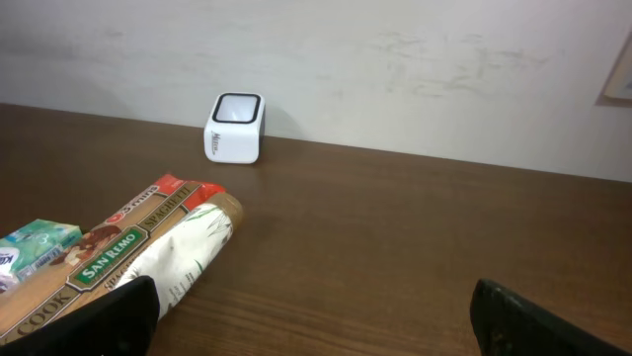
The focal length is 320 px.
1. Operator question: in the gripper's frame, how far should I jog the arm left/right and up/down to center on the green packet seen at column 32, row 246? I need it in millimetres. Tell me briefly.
Go 241 mm left and 96 mm down.
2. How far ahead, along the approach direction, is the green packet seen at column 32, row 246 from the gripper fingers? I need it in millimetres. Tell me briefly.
About 148 mm, forward only.
